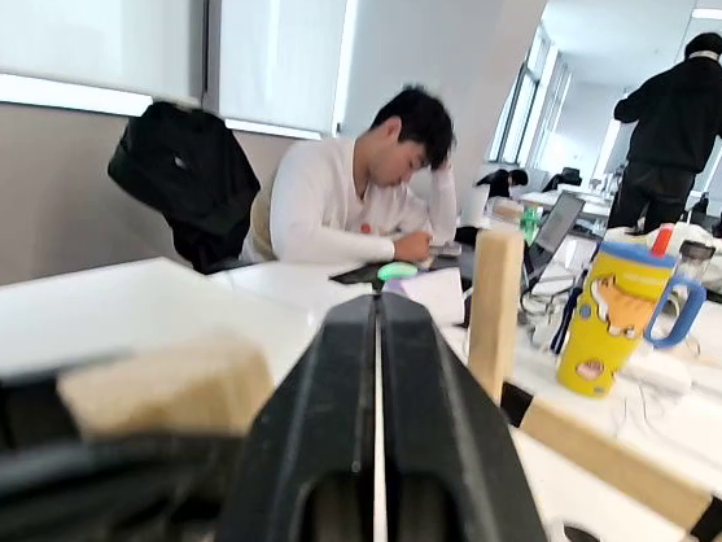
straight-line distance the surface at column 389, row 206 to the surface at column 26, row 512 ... 1219 millimetres.
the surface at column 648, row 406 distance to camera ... 529 millimetres.
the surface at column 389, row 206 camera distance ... 1254 millimetres.
